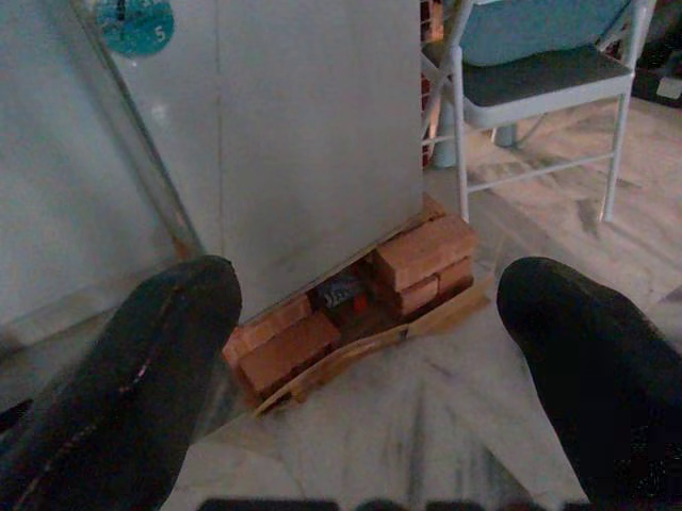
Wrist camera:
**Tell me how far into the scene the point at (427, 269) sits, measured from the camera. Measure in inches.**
35.3 in

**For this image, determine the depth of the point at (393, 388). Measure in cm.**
89.3 cm

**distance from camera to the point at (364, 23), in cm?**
61.2 cm

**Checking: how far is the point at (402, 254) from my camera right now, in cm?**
89.0 cm

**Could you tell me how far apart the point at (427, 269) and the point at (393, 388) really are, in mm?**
254 mm

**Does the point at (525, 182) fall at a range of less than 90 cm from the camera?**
no

